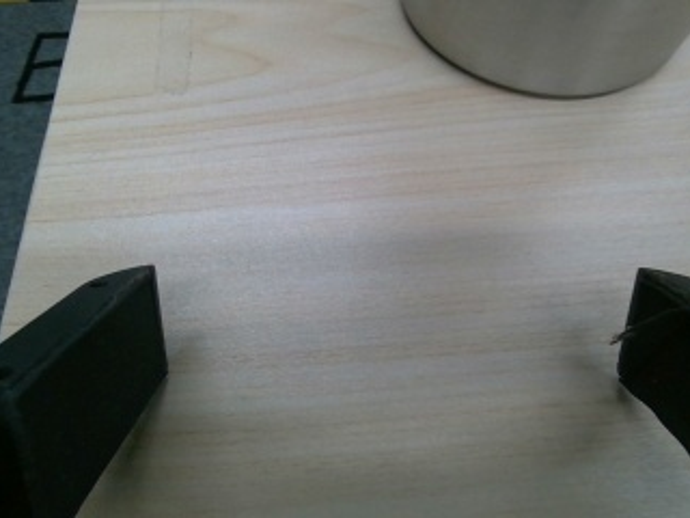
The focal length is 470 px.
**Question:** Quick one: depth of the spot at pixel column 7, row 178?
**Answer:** 928 millimetres.

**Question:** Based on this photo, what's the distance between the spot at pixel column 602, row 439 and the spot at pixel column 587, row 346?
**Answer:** 20 millimetres.

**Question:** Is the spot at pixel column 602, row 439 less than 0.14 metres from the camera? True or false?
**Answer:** True.

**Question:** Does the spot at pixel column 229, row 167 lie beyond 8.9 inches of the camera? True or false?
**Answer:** False.

